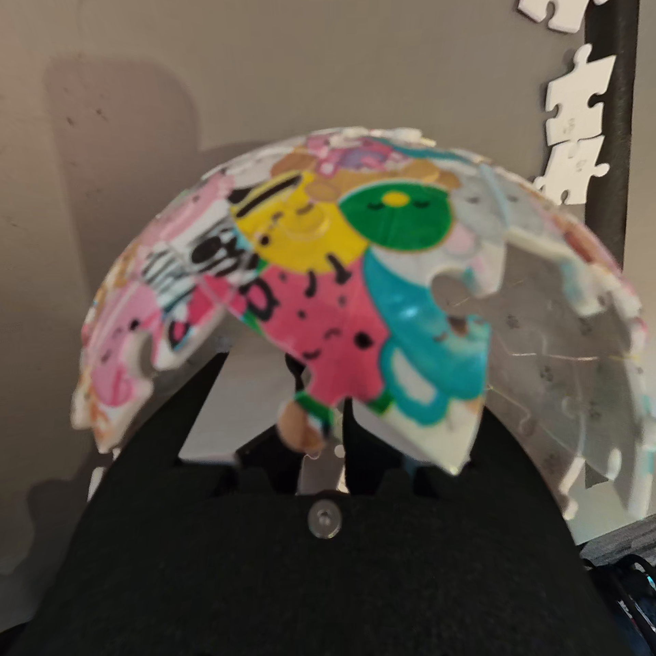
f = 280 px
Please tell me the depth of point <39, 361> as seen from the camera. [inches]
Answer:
5.5 in
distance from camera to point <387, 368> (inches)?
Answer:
1.3 in
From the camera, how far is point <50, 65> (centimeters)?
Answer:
9.5 cm
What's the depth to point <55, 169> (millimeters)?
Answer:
108 mm
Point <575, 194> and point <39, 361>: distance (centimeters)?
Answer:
28.8 cm
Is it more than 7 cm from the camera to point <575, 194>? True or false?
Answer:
true
